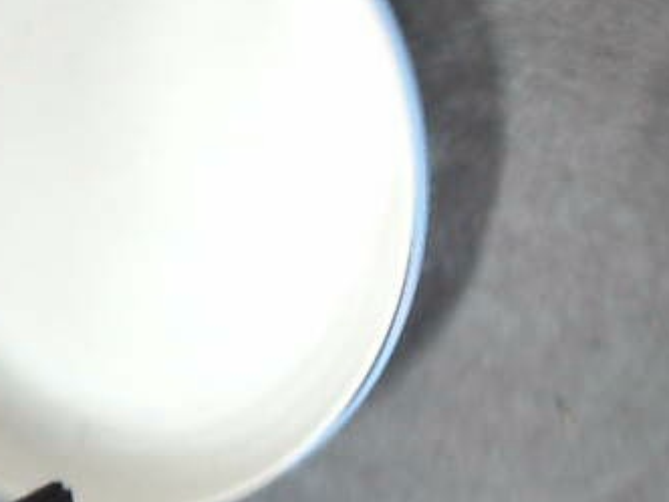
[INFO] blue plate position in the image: (412, 242)
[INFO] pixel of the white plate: (111, 174)
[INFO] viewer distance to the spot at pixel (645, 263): 228 millimetres
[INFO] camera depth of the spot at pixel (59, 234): 308 millimetres
